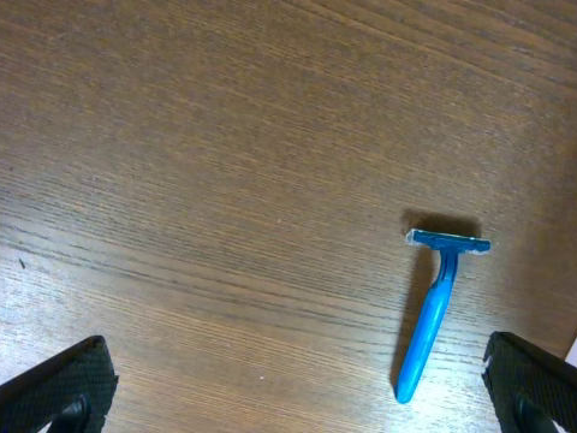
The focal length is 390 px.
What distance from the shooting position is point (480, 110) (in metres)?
0.189

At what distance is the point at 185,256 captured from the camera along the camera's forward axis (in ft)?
0.734

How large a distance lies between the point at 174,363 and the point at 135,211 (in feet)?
0.333

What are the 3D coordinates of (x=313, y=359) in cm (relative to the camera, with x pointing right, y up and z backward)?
(1.5, -8.8, -24.1)

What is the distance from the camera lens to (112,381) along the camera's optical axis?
9.8 cm

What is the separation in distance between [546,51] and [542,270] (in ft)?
0.381

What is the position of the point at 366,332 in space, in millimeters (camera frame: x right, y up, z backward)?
(47, -70, -233)

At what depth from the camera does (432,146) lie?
0.196 metres

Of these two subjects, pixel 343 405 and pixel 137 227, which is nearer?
pixel 137 227

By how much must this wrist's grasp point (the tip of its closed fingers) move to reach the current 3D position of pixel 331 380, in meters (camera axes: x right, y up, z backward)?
(0.024, -0.070, -0.150)

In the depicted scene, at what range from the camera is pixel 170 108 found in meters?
0.198

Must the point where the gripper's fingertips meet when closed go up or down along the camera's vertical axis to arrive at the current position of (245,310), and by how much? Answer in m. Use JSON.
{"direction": "down", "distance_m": 0.022}

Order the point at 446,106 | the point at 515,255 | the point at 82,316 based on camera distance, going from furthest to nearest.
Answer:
the point at 82,316, the point at 515,255, the point at 446,106

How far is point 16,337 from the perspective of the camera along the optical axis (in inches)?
9.77

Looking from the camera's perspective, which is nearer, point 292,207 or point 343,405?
point 292,207

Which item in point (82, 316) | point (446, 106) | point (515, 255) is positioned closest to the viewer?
point (446, 106)

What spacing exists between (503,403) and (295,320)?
0.507 feet

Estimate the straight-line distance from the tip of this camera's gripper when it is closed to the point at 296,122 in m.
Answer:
0.130

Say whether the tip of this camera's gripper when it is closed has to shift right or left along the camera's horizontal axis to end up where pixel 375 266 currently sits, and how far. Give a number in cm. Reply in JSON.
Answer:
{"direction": "right", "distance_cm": 4.6}

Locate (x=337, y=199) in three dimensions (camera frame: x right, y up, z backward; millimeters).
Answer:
(26, 9, -207)

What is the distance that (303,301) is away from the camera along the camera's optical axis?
0.228m

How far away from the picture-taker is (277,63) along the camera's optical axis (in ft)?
0.617

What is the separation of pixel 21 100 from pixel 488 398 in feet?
1.049

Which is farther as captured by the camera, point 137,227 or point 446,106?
point 137,227

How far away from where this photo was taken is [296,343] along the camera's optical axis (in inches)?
9.37

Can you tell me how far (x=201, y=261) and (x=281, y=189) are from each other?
6.3 cm

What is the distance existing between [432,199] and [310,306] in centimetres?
9.2
